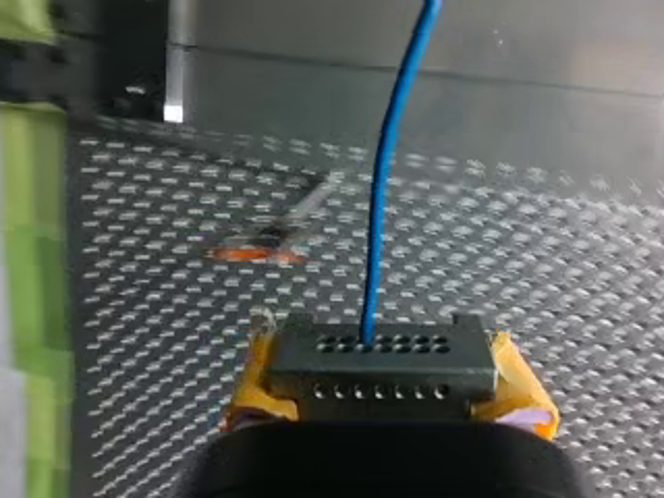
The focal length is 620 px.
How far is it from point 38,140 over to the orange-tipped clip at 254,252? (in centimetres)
The distance is about 26.6 cm.
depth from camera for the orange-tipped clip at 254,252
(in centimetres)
28.2 cm or so.
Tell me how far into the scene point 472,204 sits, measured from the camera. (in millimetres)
Point 472,204 sits about 418 mm away.
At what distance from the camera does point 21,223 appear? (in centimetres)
Roughly 48.8 cm from the viewpoint.
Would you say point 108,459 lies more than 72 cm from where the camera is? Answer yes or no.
no
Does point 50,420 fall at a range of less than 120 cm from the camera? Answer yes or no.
yes
